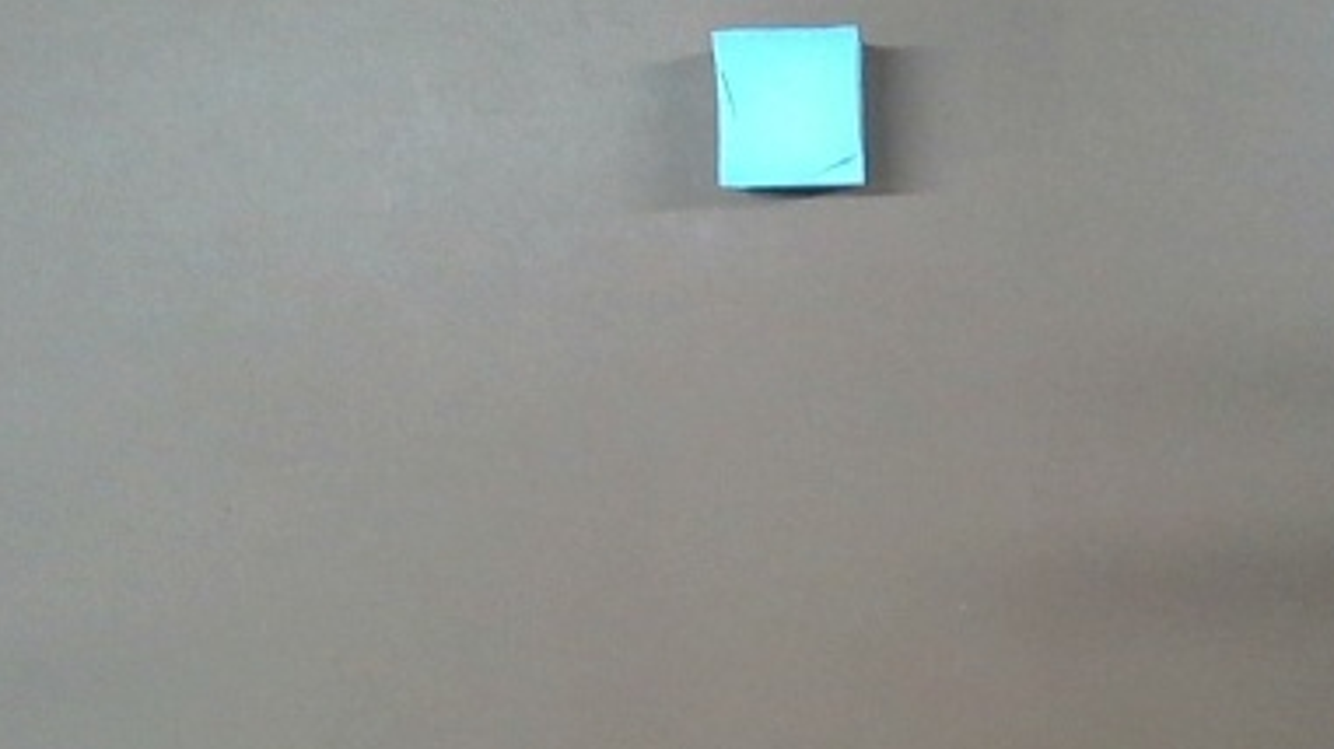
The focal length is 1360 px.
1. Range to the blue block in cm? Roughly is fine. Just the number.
54
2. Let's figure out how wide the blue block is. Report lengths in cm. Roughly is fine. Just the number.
6
